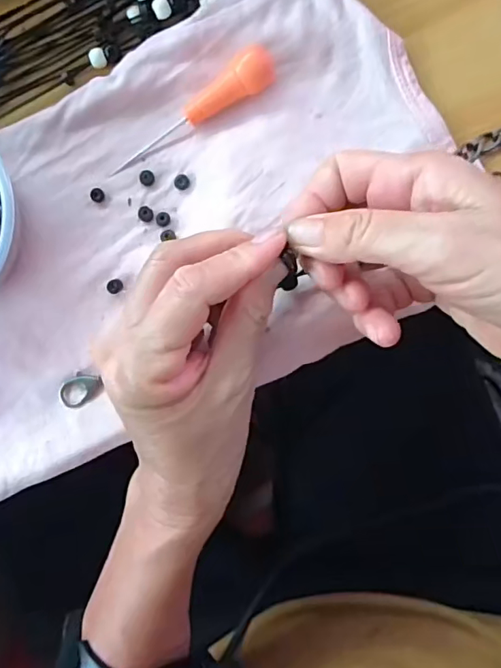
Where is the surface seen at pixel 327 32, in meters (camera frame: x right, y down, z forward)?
(0.040, -0.156, 0.253)

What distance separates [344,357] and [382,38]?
25.2 centimetres

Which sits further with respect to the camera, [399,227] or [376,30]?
[376,30]

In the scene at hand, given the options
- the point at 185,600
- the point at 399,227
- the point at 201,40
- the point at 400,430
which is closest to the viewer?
the point at 399,227

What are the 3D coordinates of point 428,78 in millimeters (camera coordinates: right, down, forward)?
(92, -134, 264)

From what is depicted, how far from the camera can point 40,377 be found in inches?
10.40

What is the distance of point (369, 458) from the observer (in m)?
0.437

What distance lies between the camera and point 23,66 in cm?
26.0

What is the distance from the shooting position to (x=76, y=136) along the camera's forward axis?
263 mm

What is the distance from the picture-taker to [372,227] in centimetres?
18.9

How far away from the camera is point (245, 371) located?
8.51 inches

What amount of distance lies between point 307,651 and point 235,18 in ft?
1.183

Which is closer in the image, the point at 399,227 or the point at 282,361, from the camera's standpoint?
the point at 399,227

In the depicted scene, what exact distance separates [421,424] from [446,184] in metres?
0.275

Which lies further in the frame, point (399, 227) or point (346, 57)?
point (346, 57)

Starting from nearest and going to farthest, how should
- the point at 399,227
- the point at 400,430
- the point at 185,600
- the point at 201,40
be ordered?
the point at 399,227 < the point at 201,40 < the point at 185,600 < the point at 400,430

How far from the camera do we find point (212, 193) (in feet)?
0.858

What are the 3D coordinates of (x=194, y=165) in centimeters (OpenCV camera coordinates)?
(-3.0, -9.0, 26.1)

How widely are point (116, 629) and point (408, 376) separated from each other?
10.95 inches

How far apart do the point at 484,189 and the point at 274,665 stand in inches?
11.47

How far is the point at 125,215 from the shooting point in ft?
0.867

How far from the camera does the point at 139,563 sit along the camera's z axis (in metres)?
0.246

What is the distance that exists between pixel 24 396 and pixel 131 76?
7.06 inches
